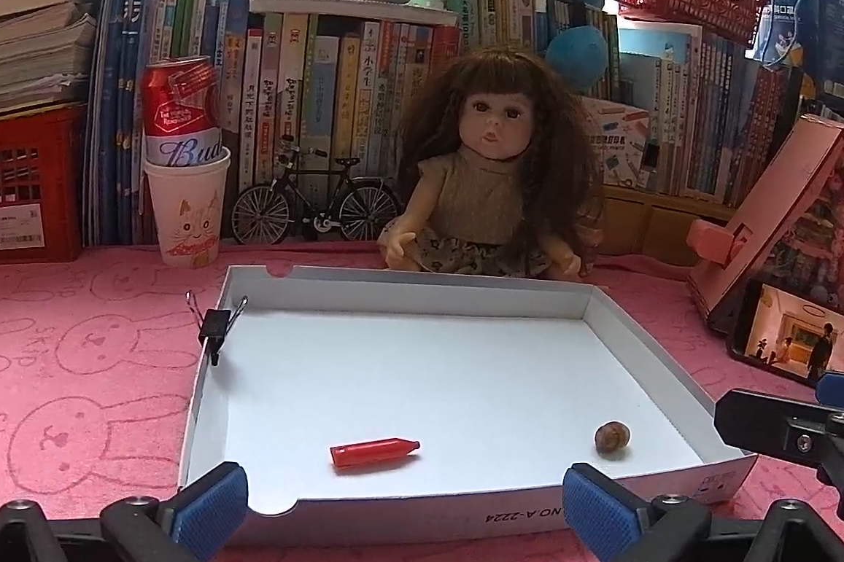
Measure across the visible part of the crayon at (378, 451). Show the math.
Actual size ≈ 4.7 cm
Edge pixels: (331, 459), (420, 444)
Apparent size = √((420 − 331)² + (459 − 444)²) = 90 px
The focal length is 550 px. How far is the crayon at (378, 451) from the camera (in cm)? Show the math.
Depth = focal length × actual size ÷ apparent size = 550 × 4.7 ÷ 90 = 28.7 cm
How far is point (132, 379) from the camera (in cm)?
30.7
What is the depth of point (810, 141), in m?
0.410
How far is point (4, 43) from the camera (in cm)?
32.8
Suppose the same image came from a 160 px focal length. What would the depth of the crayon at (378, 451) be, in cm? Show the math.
Depth = focal length × actual size ÷ apparent size = 160 × 4.7 ÷ 90 = 8.4 cm
